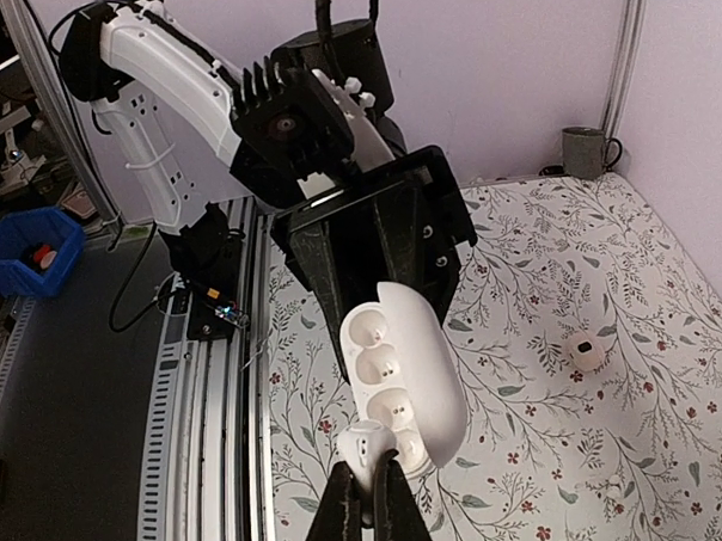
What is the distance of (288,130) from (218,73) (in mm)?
196

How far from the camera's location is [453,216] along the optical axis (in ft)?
0.680

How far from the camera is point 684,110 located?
0.494 m

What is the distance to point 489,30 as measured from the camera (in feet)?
1.859

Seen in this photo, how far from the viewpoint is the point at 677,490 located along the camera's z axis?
1.063ft

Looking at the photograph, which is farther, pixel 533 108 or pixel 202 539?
pixel 533 108

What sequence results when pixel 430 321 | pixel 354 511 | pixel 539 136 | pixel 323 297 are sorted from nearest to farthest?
pixel 354 511
pixel 430 321
pixel 323 297
pixel 539 136

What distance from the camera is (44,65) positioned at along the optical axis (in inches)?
18.45

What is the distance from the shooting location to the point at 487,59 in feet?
1.987

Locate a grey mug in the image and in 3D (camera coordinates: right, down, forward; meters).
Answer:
(582,149), at (0.421, -0.229, 0.674)

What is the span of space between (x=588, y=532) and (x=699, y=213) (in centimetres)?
52.7

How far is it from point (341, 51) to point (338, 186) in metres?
0.081

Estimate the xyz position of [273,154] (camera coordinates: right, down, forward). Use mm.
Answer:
(-36, -48, 161)

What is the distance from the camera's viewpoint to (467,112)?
0.682 meters

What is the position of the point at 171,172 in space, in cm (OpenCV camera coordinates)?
(-21.9, -11.3, 42.8)

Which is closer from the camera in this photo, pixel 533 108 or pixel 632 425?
pixel 632 425

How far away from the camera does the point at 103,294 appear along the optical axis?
0.617 metres

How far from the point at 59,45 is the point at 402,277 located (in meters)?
0.685
